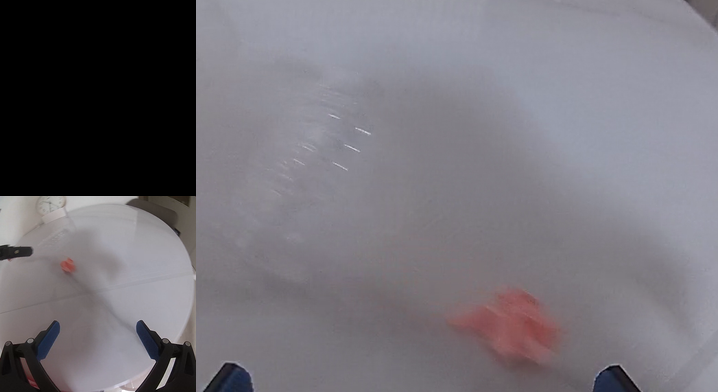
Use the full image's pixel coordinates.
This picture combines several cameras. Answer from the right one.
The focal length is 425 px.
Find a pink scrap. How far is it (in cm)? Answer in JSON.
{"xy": [508, 325], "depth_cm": 24.1}
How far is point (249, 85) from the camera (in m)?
0.320
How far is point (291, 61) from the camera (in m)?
0.335
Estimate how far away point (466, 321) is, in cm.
24.2
